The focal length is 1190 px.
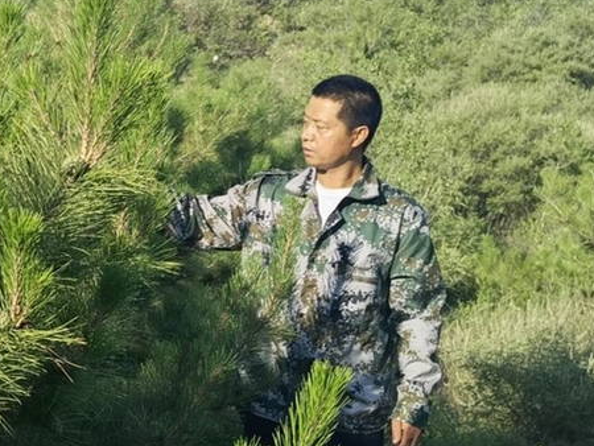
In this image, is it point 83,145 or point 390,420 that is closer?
point 83,145

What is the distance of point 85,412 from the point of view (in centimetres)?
256

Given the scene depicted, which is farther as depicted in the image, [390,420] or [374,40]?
[374,40]

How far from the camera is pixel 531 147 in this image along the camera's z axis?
12511mm

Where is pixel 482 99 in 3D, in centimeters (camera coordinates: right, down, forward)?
(241, -160, 1540)

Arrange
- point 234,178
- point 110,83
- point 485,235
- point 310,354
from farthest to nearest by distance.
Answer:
point 485,235, point 234,178, point 310,354, point 110,83

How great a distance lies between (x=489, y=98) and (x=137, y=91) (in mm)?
13751

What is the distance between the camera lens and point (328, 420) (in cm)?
203

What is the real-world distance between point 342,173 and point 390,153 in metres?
5.84

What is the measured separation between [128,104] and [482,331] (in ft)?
17.9

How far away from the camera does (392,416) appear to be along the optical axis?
3.58 metres

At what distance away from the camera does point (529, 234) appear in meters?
10.7

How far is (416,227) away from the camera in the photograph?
3.62m

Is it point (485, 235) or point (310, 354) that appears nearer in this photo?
point (310, 354)

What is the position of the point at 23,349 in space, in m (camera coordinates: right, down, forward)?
(-0.46, 0.21, 2.04)

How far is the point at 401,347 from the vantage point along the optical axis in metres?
3.61

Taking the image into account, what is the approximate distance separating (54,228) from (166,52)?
2.44 m

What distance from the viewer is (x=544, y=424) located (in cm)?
608

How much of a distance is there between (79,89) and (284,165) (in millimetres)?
5014

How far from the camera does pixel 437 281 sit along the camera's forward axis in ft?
11.9

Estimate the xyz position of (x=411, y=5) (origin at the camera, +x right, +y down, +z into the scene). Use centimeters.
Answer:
(231, -440, 2396)

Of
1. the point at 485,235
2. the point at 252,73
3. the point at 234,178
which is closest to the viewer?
the point at 234,178

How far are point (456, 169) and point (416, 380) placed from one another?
8110mm
